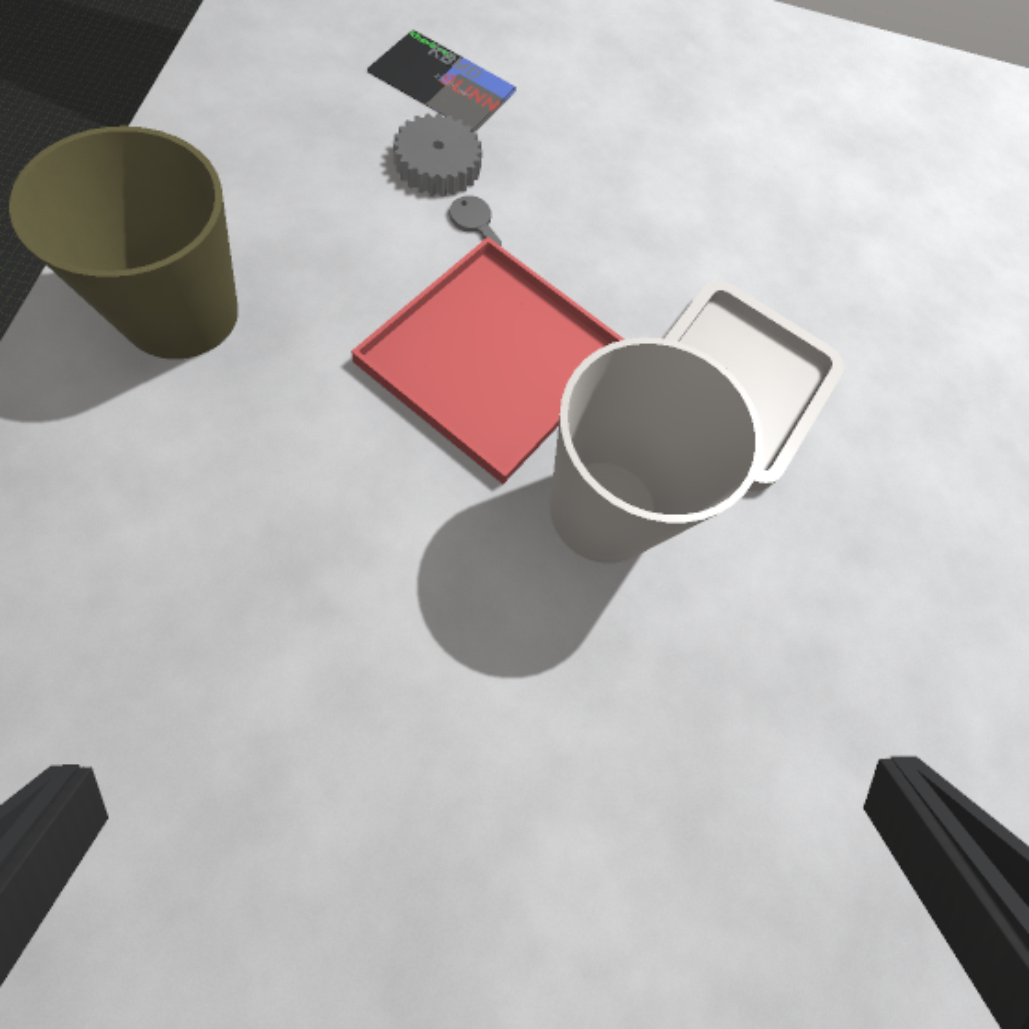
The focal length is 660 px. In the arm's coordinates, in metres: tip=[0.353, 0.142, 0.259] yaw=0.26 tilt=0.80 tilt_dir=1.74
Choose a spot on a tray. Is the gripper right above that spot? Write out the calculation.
Tray: pixel (486, 357)
Spot straight below the gripper: (448, 775)
Gap right in the image ≈ 0.014 m
Gap up in the image ≈ 0.213 m
Image right, in the arm's axes = (cos(yaw), sin(yaw)) = (cos(0.26), sin(0.26)) = (0.966, 0.257)
Image up, in the arm's axes = (-sin(yaw), cos(yaw)) = (-0.257, 0.966)
Move = gap right × image right + gap up × image up = 0.014 × (0.966, 0.257) + 0.213 × (-0.257, 0.966) = (-0.041, 0.209) m
Goal = tip + move = (0.353, 0.142) + (-0.041, 0.209) = (0.312, 0.351) m
Distance to move = √((-0.041)² + 0.209²) = 0.213 m
Lined up (within 0.02 m)? 0.213 ≥ 0.02, so no
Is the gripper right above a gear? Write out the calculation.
Gear: pixel (438, 155)
Spot straight below the gripper: (448, 775)
Gap right in the image ≈ -0.017 m
Gap up in the image ≈ 0.347 m
Image right, in the arm's axes = (cos(yaw), sin(yaw)) = (cos(0.26), sin(0.26)) = (0.966, 0.257)
Image up, in the arm's axes = (-sin(yaw), cos(yaw)) = (-0.257, 0.966)
Move = gap right × image right + gap up × image up = -0.017 × (0.966, 0.257) + 0.347 × (-0.257, 0.966) = (-0.106, 0.331) m
Goal = tip + move = (0.353, 0.142) + (-0.106, 0.331) = (0.247, 0.473) m
Distance to move = √((-0.106)² + 0.331²) = 0.348 m
Lined up (within 0.02 m)? 0.348 ≥ 0.02, so no
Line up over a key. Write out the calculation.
Key: pixel (473, 217)
Spot straight below the gripper: (448, 775)
Gap right in the image ≈ 0.005 m
Gap up in the image ≈ 0.311 m
Image right, in the arm's axes = (cos(yaw), sin(yaw)) = (cos(0.26), sin(0.26)) = (0.966, 0.257)
Image up, in the arm's axes = (-sin(yaw), cos(yaw)) = (-0.257, 0.966)
Move = gap right × image right + gap up × image up = 0.005 × (0.966, 0.257) + 0.311 × (-0.257, 0.966) = (-0.075, 0.302) m
Goal = tip + move = (0.353, 0.142) + (-0.075, 0.302) = (0.278, 0.444) m
Distance to move = √((-0.075)² + 0.302²) = 0.311 m
Lined up before moving (within 0.02 m)? 0.311 ≥ 0.02, so no
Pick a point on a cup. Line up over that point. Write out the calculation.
Cup: pixel (649, 447)
Spot straight below the gripper: (448, 775)
Gap right in the image ≈ 0.094 m
Gap up in the image ≈ 0.150 m
Image right, in the arm's axes = (cos(yaw), sin(yaw)) = (cos(0.26), sin(0.26)) = (0.966, 0.257)
Image up, in the arm's axes = (-sin(yaw), cos(yaw)) = (-0.257, 0.966)
Move = gap right × image right + gap up × image up = 0.094 × (0.966, 0.257) + 0.150 × (-0.257, 0.966) = (0.052, 0.169) m
Goal = tip + move = (0.353, 0.142) + (0.052, 0.169) = (0.405, 0.311) m
Distance to move = √(0.052² + 0.169²) = 0.177 m
Lined up before moving (within 0.02 m)? 0.177 ≥ 0.02, so no
